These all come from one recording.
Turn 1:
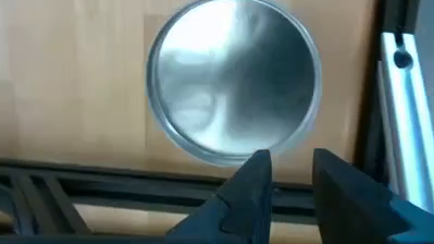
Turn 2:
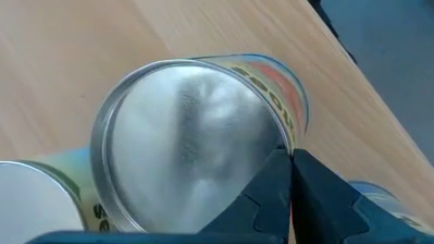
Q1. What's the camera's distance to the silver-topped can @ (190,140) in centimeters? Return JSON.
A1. {"value_cm": 12.2}

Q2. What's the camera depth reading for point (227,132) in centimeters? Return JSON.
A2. {"value_cm": 11.9}

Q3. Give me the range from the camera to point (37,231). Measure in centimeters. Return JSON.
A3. {"value_cm": 14.2}

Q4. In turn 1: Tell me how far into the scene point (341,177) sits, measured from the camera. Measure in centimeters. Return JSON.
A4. {"value_cm": 8.2}

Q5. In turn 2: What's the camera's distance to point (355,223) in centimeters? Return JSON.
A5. {"value_cm": 6.0}

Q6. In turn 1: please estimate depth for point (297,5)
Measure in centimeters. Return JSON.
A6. {"value_cm": 20.9}

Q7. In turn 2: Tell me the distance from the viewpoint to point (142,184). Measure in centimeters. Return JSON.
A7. {"value_cm": 12.5}

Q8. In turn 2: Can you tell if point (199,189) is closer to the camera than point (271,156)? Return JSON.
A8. {"value": false}

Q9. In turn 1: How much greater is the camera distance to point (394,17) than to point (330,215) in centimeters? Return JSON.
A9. {"value_cm": 11.6}

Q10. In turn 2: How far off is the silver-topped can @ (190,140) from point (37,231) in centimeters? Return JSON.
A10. {"value_cm": 7.1}

